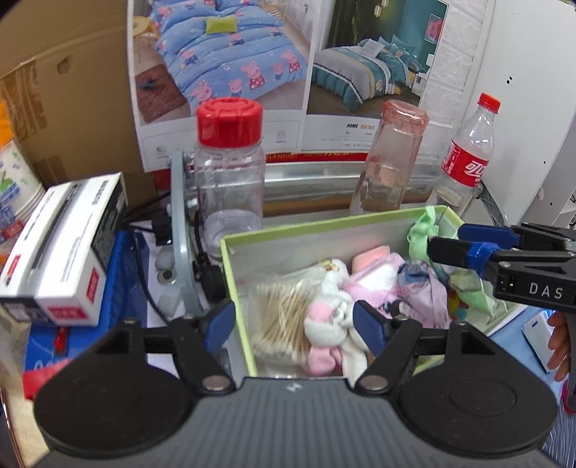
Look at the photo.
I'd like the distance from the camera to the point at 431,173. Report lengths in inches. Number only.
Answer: 13.9
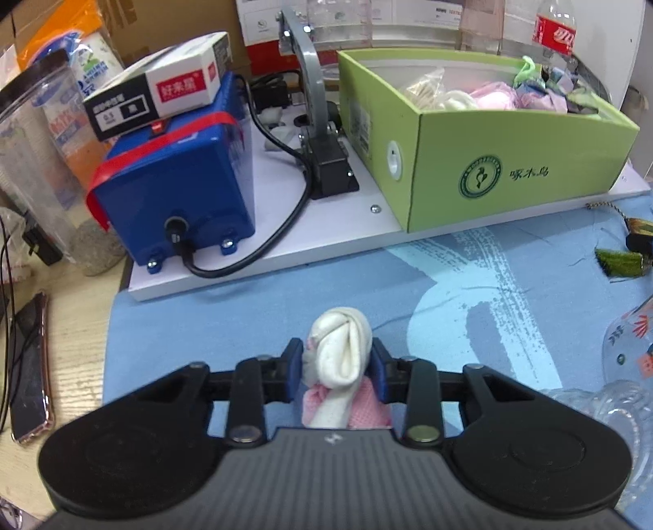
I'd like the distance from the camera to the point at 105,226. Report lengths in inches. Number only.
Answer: 6.1
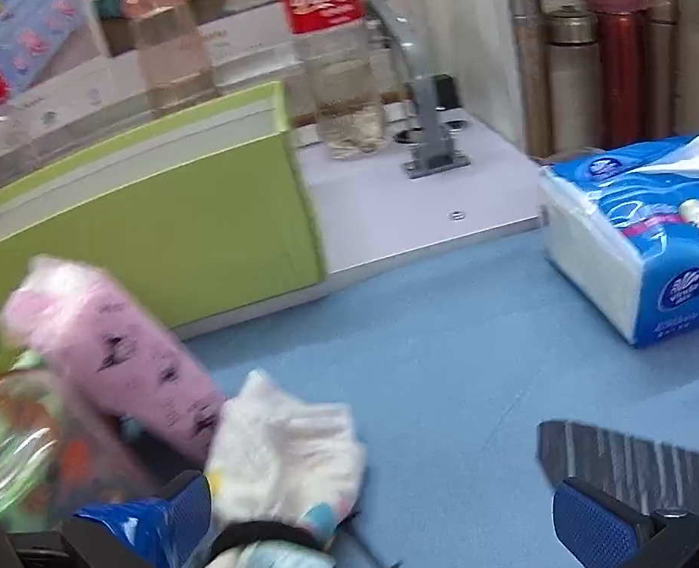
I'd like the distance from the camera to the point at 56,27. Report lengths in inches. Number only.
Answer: 18.0
